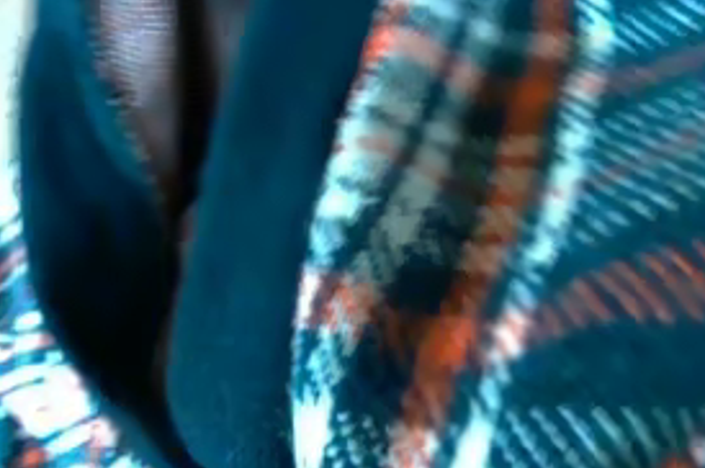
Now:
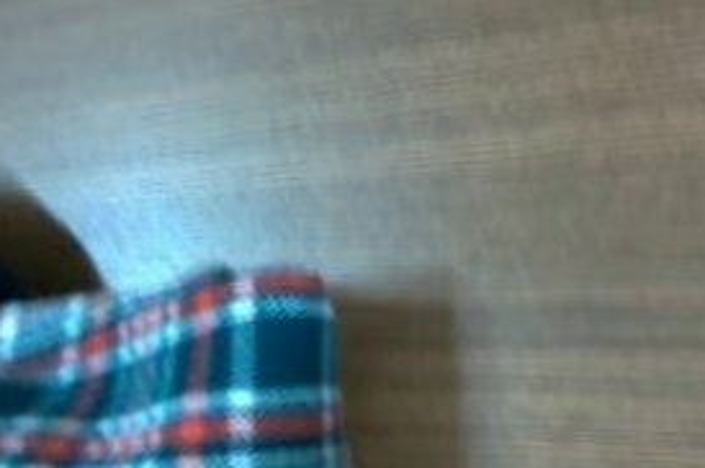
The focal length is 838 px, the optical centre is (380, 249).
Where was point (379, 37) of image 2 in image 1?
out of view
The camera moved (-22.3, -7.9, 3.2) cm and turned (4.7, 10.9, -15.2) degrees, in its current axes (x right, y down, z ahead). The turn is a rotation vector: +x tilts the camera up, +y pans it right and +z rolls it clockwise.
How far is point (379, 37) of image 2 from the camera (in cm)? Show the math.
In image 1: out of view, so can't triangulate
Depth ≈ 26.0 cm
